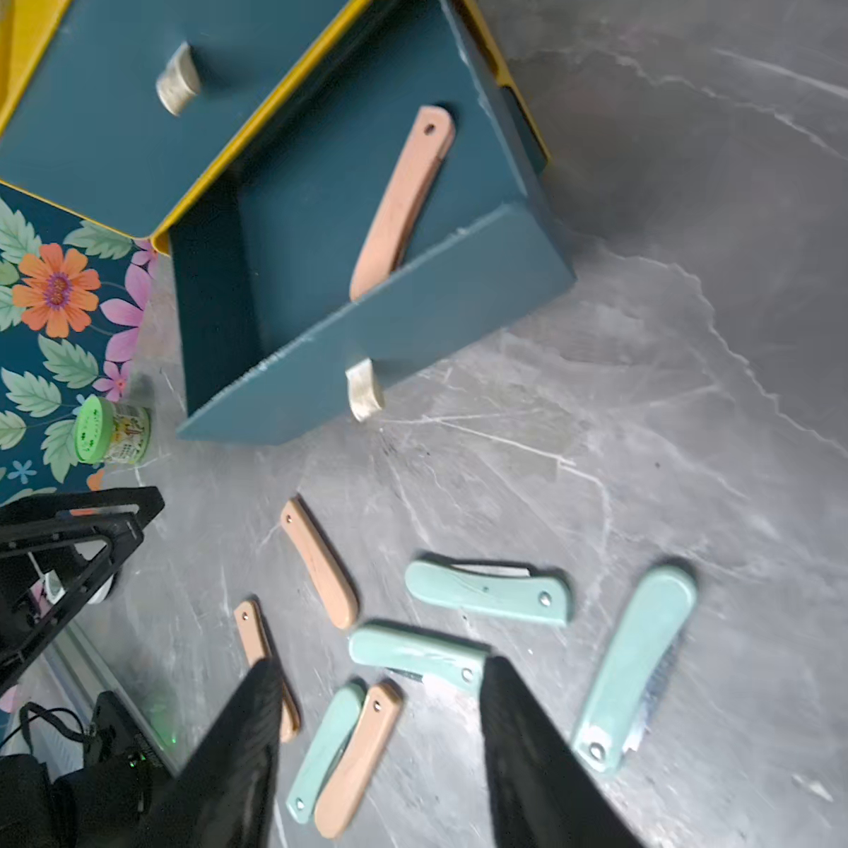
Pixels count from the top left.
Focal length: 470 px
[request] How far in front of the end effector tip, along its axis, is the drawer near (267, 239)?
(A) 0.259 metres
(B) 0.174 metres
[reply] A
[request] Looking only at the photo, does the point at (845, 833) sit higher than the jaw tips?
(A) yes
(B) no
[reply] B
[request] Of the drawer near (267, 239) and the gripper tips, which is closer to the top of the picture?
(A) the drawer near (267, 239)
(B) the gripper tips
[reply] A
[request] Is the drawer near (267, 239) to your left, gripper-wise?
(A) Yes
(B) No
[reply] A
